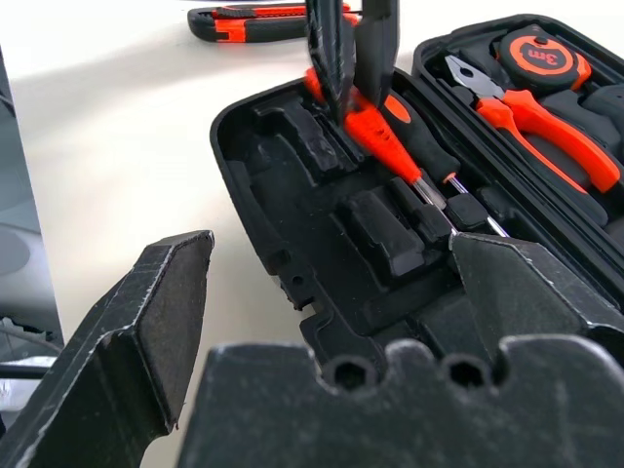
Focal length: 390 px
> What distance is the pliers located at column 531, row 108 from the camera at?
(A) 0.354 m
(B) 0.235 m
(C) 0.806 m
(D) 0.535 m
B
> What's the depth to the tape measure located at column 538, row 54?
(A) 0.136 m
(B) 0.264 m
B
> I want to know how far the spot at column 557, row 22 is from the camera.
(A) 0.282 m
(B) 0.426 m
A
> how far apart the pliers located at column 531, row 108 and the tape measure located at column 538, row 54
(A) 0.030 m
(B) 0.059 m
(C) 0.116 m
B
